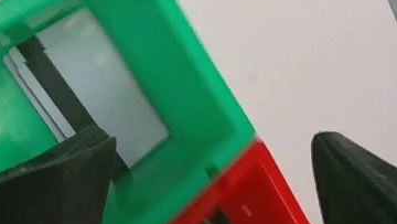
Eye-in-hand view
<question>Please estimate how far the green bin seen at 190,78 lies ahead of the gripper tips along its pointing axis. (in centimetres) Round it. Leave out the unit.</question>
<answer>7</answer>
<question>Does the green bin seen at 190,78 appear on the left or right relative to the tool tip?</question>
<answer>left</answer>
